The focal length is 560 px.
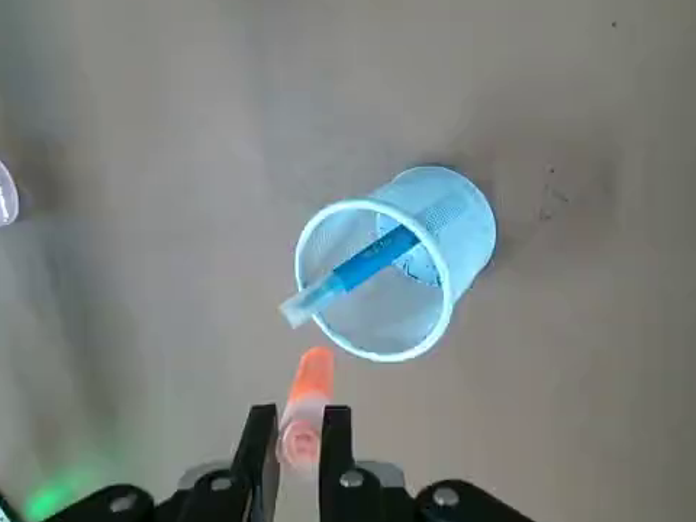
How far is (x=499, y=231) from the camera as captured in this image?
1.158 feet

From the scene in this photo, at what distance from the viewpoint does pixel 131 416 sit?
2.056 feet

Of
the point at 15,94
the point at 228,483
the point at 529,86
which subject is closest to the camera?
the point at 228,483

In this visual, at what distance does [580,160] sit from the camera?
31.7cm

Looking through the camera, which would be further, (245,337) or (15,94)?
(15,94)

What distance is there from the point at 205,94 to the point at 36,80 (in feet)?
0.672

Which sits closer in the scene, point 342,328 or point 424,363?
point 342,328

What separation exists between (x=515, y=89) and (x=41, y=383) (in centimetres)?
66.2

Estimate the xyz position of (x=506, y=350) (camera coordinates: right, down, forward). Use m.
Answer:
(0.106, 0.059, 0.381)

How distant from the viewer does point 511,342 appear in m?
0.377

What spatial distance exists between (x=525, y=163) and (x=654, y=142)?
0.221 feet

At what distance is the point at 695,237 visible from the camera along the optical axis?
0.304 m

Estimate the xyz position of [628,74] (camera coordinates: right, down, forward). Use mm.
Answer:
(147, -98, 291)

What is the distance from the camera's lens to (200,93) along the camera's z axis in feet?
1.394

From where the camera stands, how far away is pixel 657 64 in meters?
0.284

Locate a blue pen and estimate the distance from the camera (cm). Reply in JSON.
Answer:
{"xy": [354, 268], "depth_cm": 30.5}

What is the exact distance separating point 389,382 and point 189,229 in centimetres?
21.2

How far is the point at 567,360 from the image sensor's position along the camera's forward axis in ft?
1.192
